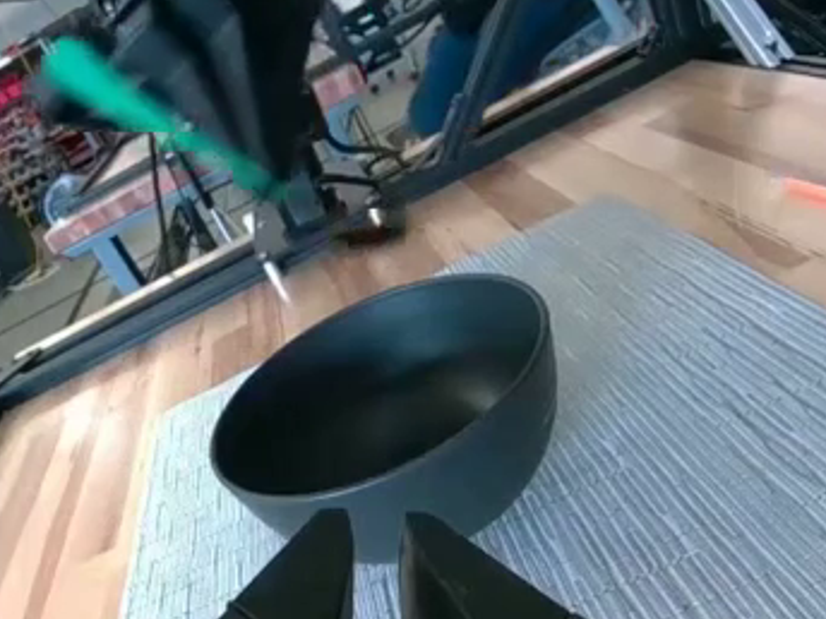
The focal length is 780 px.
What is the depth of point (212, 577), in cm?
39.5
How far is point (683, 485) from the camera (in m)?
0.30
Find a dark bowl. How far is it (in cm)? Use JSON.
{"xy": [387, 421], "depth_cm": 38.5}
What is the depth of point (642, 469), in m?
0.32
